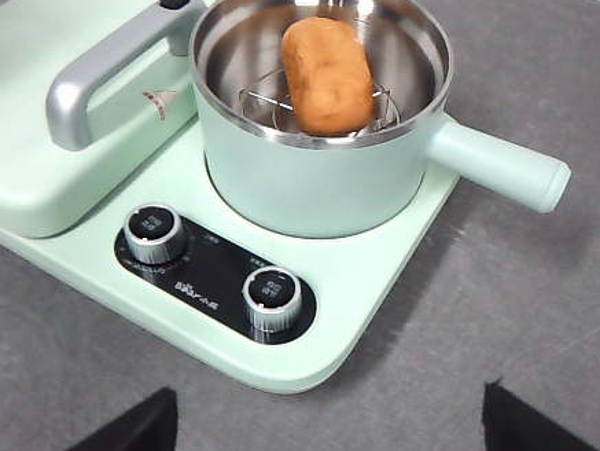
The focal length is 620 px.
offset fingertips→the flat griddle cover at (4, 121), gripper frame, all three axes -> left by 0.203 metres, up by 0.011 metres, forward by 0.288 metres
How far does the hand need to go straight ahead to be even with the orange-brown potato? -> approximately 0.271 metres
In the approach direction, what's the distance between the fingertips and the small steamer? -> approximately 0.227 metres
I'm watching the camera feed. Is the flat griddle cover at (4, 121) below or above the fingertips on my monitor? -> above
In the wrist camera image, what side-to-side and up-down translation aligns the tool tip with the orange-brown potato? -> left by 0.002 metres, up by 0.041 metres
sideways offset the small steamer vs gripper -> left by 0.010 metres
